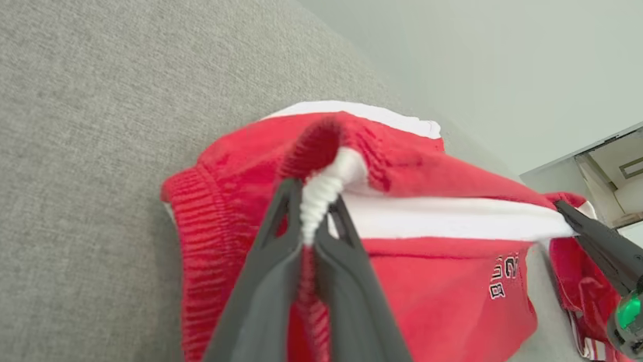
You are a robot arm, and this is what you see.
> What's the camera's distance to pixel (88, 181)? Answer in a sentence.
The camera is separated from pixel (88, 181) by 13 cm.
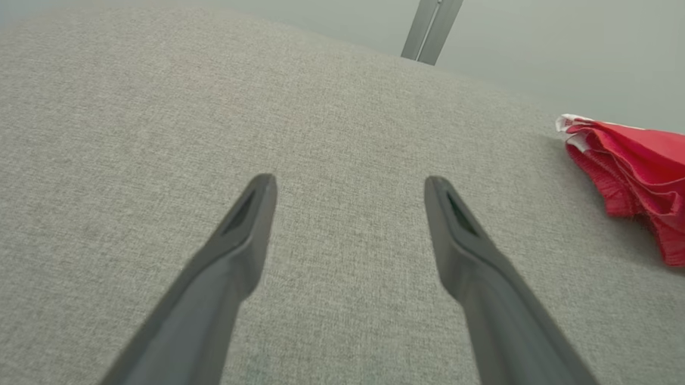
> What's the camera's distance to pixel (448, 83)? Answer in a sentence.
The camera is separated from pixel (448, 83) by 39 cm.
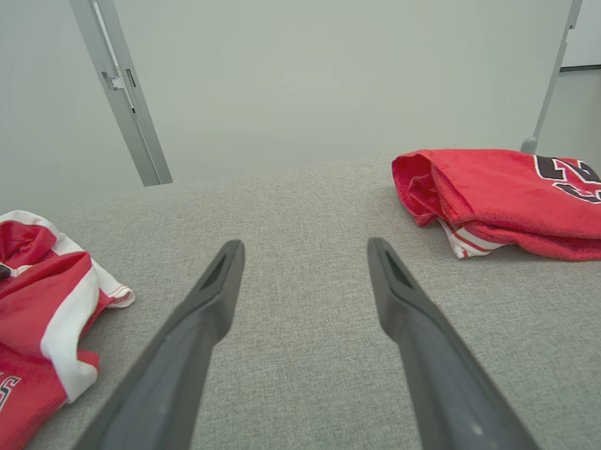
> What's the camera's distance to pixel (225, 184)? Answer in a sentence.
The camera is separated from pixel (225, 184) by 43 cm.
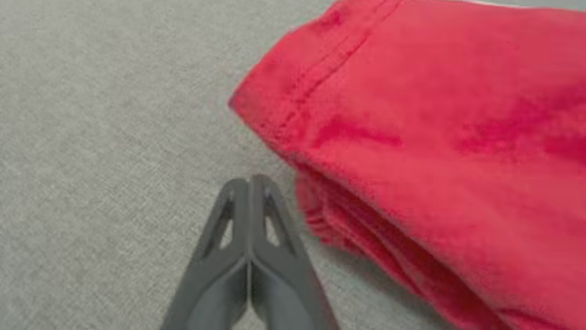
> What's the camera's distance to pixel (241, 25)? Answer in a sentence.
The camera is separated from pixel (241, 25) by 27 cm.
